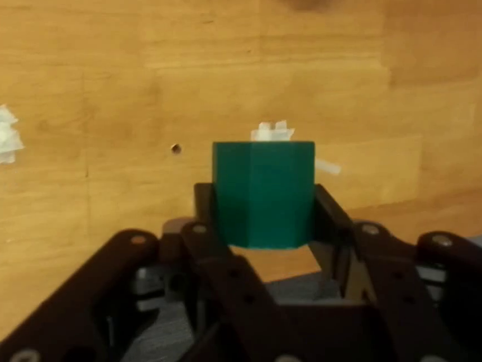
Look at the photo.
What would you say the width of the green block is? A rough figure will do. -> Probably around 36 millimeters.
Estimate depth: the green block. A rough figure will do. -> Close to 145 millimeters.
